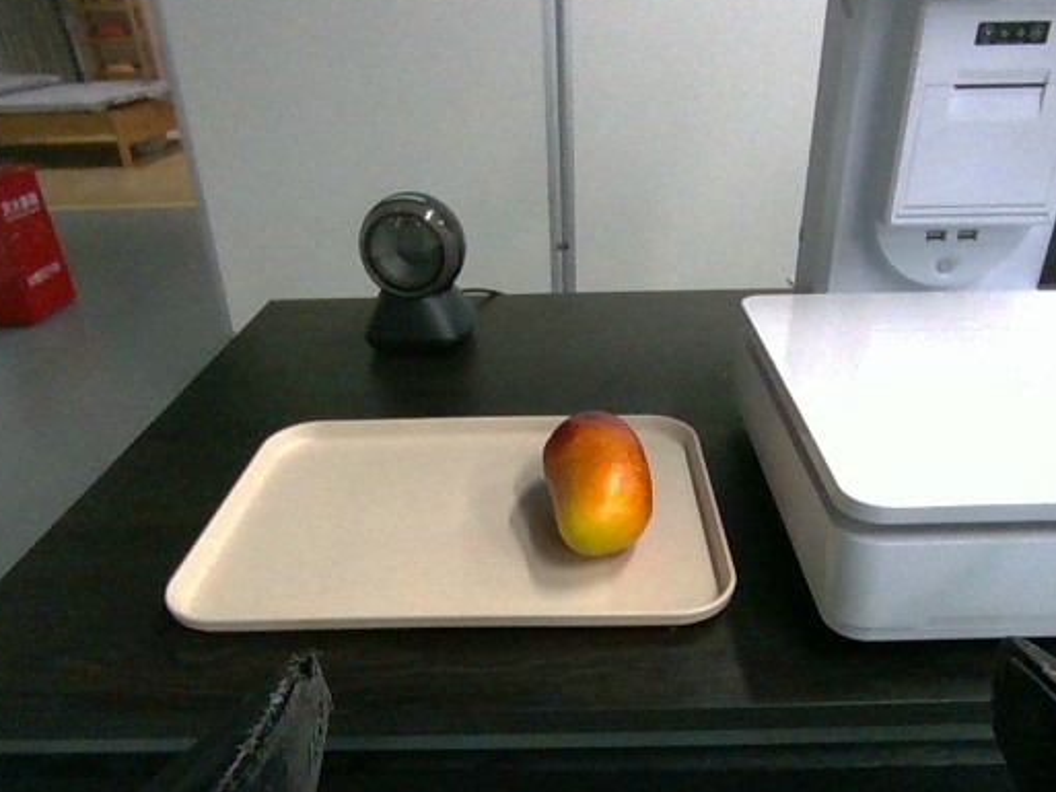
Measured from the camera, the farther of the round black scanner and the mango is the round black scanner.
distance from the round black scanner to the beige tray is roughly 0.311 m
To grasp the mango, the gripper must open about 0.057 m.
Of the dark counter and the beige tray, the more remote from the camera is the beige tray.
